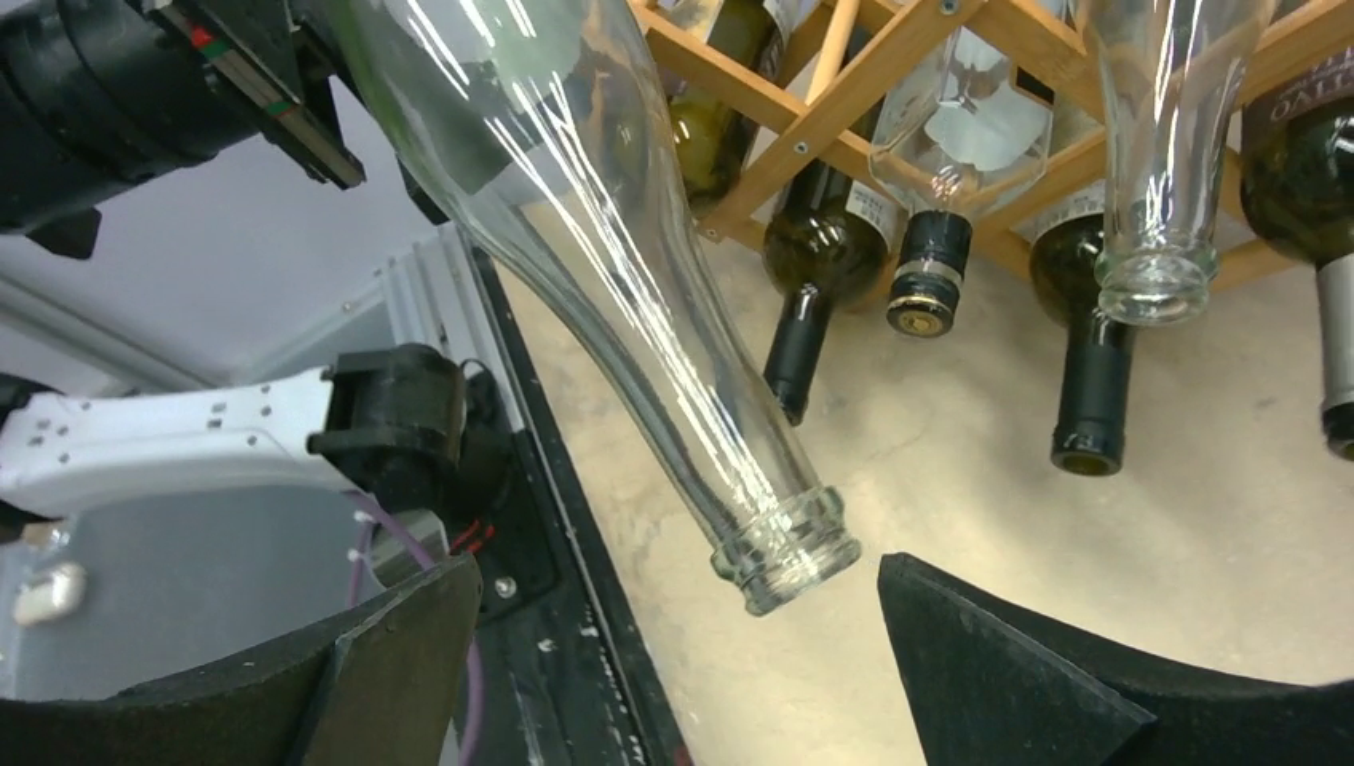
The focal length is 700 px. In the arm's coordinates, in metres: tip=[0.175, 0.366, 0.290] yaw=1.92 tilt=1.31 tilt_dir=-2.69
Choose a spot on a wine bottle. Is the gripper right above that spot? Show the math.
Wine bottle: at (1300, 118)
Spot straight below the gripper: (862, 714)
Offset right in the image ≈ 0.212 m
Offset up in the image ≈ 0.172 m
Image right, in the arm's axes = (cos(yaw), sin(yaw)) = (cos(1.92), sin(1.92)) = (-0.342, 0.940)
Image up, in the arm's axes = (-sin(yaw), cos(yaw)) = (-0.940, -0.342)
Move = offset right × image right + offset up × image up = 0.212 × (-0.342, 0.940) + 0.172 × (-0.940, -0.342) = (-0.234, 0.140) m
New position = tip + move = (0.175, 0.366) + (-0.234, 0.140) = (-0.059, 0.506) m
Length of the move = √((-0.234)² + 0.140²) = 0.273 m
Lined up (within 0.02 m)? 0.273 ≥ 0.02, so no
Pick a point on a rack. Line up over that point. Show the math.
Rack: at (1310, 35)
Spot straight below the gripper: (862, 714)
Offset right in the image ≈ 0.208 m
Offset up in the image ≈ 0.179 m
Image right, in the arm's axes = (cos(yaw), sin(yaw)) = (cos(1.92), sin(1.92)) = (-0.342, 0.940)
Image up, in the arm's axes = (-sin(yaw), cos(yaw)) = (-0.940, -0.342)
Move = offset right × image right + offset up × image up = 0.208 × (-0.342, 0.940) + 0.179 × (-0.940, -0.342) = (-0.239, 0.134) m
New position = tip + move = (0.175, 0.366) + (-0.239, 0.134) = (-0.064, 0.500) m
Length of the move = √((-0.239)² + 0.134²) = 0.274 m
Lined up already (within 0.02 m)? 0.274 ≥ 0.02, so no
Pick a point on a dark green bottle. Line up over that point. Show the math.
Dark green bottle: at (1097, 363)
Spot straight below the gripper: (862, 714)
Offset right in the image ≈ 0.140 m
Offset up in the image ≈ 0.131 m
Image right, in the arm's axes = (cos(yaw), sin(yaw)) = (cos(1.92), sin(1.92)) = (-0.342, 0.940)
Image up, in the arm's axes = (-sin(yaw), cos(yaw)) = (-0.940, -0.342)
Move = offset right × image right + offset up × image up = 0.140 × (-0.342, 0.940) + 0.131 × (-0.940, -0.342) = (-0.171, 0.087) m
New position = tip + move = (0.175, 0.366) + (-0.171, 0.087) = (0.004, 0.453) m
Length of the move = √((-0.171)² + 0.087²) = 0.192 m
Lined up already (within 0.02 m)? 0.192 ≥ 0.02, so no
